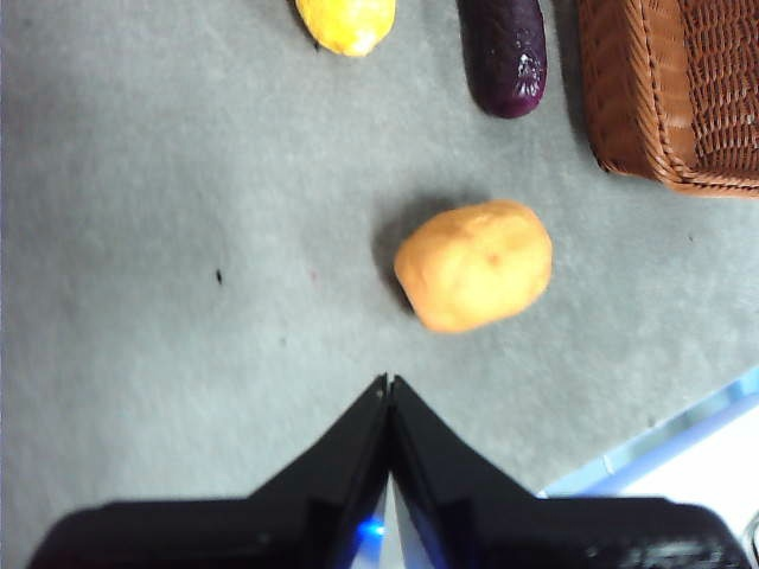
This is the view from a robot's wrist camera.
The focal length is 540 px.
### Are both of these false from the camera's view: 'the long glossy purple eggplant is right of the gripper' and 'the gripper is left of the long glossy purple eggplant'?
no

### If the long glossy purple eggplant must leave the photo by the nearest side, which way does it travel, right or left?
right

